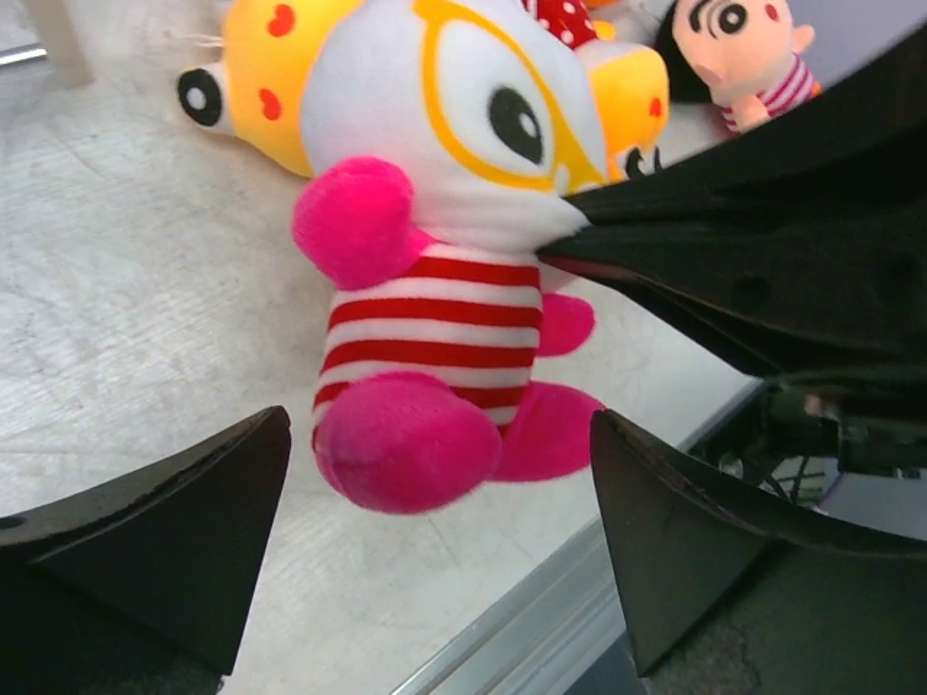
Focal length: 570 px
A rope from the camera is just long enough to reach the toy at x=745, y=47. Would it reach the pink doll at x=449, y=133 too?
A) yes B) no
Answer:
A)
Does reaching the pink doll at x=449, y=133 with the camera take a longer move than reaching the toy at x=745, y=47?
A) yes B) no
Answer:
B)
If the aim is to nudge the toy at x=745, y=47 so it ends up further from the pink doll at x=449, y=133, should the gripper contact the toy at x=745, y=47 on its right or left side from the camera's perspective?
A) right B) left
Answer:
B)
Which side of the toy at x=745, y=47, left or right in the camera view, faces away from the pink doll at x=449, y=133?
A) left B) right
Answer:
B)
